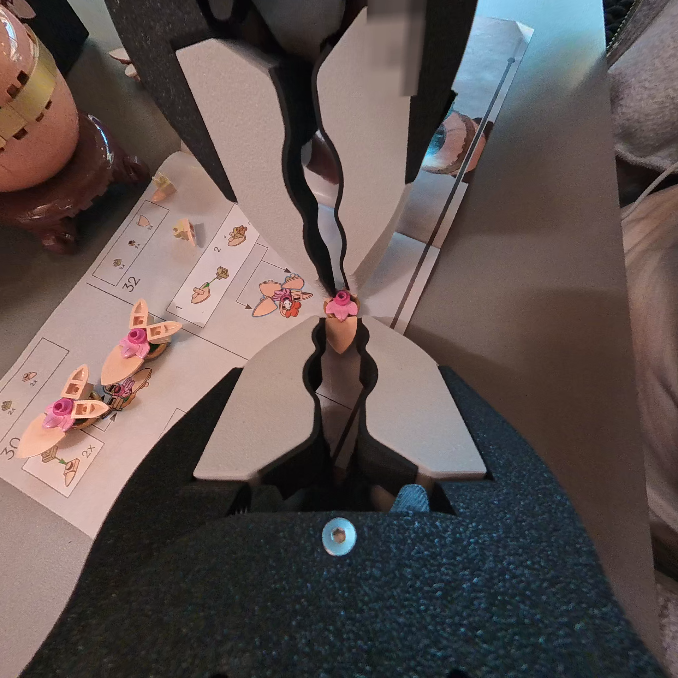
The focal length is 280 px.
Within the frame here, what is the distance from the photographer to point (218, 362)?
0.15m

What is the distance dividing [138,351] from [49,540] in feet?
0.29

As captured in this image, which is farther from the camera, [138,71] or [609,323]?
[609,323]

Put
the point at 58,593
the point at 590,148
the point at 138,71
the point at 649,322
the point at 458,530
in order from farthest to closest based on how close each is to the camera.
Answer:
the point at 590,148 → the point at 649,322 → the point at 58,593 → the point at 138,71 → the point at 458,530

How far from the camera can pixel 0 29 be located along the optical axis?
0.371 feet

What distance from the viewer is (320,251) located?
122 mm

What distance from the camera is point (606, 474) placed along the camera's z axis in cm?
12.6

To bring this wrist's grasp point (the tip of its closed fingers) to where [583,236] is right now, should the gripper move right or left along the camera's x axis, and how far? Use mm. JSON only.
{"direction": "right", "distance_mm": 136}

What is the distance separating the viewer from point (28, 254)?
167 mm

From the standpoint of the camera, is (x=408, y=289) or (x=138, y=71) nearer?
(x=138, y=71)

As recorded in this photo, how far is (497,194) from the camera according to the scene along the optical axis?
0.549 feet

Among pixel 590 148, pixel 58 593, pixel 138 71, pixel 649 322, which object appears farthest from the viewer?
pixel 590 148

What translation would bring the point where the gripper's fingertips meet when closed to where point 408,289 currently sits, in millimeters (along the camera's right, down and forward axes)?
(37, -18, 8)

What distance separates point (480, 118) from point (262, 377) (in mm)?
214

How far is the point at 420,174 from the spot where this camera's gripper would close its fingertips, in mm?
108

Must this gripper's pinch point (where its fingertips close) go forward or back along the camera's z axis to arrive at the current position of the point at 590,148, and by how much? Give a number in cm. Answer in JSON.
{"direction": "forward", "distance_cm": 3.0}

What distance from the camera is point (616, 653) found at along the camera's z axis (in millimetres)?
40

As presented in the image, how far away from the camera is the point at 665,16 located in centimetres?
16.1

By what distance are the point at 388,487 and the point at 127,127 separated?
0.27m

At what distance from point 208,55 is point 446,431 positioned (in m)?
0.12

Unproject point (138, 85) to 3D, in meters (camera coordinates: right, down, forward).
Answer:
(-0.142, -0.180, 0.202)

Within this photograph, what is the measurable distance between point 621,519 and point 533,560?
119mm

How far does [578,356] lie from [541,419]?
3.8 cm

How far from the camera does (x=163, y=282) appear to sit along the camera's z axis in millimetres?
159

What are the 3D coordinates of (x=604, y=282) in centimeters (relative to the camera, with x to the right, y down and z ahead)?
(14.0, -3.0, 15.0)

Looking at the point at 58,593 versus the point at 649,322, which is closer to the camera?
the point at 58,593

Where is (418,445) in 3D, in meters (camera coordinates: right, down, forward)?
(0.019, 0.026, 0.069)
